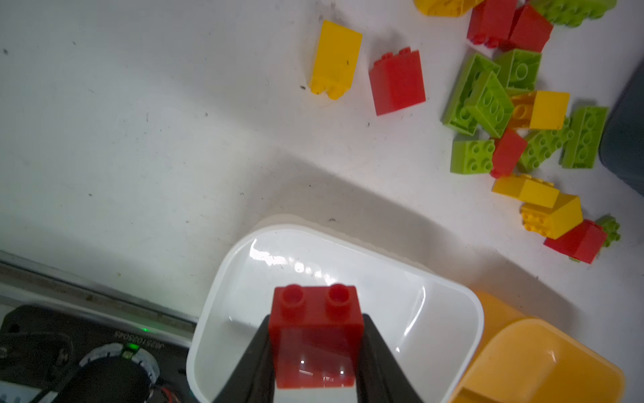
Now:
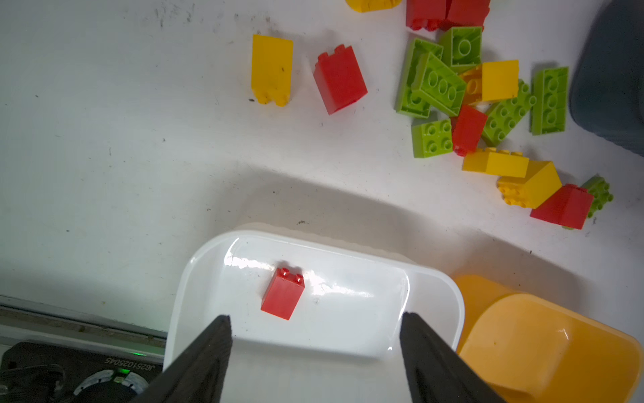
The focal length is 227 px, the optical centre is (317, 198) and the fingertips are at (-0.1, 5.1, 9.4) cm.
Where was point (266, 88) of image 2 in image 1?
[327, 79]
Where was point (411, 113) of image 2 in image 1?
[457, 127]
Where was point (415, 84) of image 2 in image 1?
[470, 100]
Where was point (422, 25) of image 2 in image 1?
[483, 40]
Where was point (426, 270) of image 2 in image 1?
[448, 283]
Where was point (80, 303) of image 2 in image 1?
[93, 271]
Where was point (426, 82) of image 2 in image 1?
[482, 100]
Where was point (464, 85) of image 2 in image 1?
[511, 109]
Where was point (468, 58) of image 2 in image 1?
[522, 83]
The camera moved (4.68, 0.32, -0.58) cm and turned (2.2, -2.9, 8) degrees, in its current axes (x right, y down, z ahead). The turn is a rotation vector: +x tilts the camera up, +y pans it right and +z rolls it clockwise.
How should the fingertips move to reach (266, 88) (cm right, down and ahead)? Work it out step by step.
Match in image 1: (327, 79)
Lens distortion: small
With the camera's turn undone = (327, 79) rotated by (-2.2, 2.9, -8) degrees = (322, 89)
Shift in x = 322 - 266 = 56 px
Pixels from centre = 322 - 317 = 5 px
Depth = (focal length * move right - pixels from centre * move ahead) / shift = (227 * 4.68 - 5 * (-0.58)) / 56 = (1062.36 - (-2.9)) / 56 = 1065.26 / 56 = 19.0 cm
Right of the camera ~ -4.2 cm
Down from the camera ~ -8.6 cm
Offset = (right, down, depth) - fingertips = (-4.2, -8.6, 19.0) - (-0.1, 5.1, 9.4) = (-4.1, -13.7, 9.6) cm
Between the fingers? no
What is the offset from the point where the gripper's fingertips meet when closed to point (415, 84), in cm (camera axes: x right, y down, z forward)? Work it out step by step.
Match in image 1: (470, 100)
Lens distortion: small
With the camera's turn undone = (470, 100) rotated by (-2.2, 2.9, -8) degrees = (469, 86)
Shift in x = 469 - 415 = 54 px
Pixels from centre = 469 - 317 = 152 px
Depth = (focal length * move right - pixels from centre * move ahead) / shift = (227 * 4.68 - 152 * (-0.58)) / 54 = (1062.36 - (-88.16)) / 54 = 1150.52 / 54 = 21.3 cm
Right of the camera ~ 9.2 cm
Down from the camera ~ -10.1 cm
Offset = (right, down, depth) - fingertips = (9.2, -10.1, 21.3) - (-0.1, 5.1, 9.4) = (9.3, -15.2, 11.9) cm
Between the fingers? no
